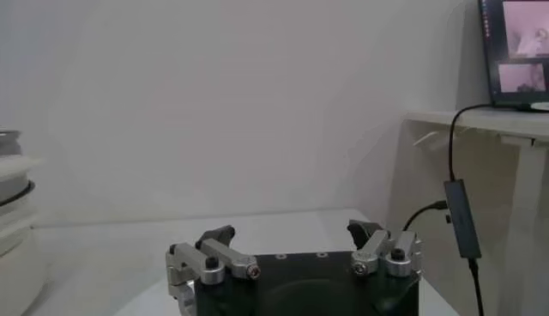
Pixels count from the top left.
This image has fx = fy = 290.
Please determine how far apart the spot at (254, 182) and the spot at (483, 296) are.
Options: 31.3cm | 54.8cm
54.8cm
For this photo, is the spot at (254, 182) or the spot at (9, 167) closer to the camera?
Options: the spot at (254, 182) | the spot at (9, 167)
the spot at (9, 167)
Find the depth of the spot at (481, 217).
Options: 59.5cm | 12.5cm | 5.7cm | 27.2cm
59.5cm
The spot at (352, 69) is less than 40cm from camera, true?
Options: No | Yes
No
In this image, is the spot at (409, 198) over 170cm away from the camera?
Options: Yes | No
No
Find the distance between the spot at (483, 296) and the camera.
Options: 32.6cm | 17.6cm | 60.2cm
60.2cm
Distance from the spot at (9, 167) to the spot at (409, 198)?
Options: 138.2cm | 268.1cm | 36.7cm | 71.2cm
71.2cm
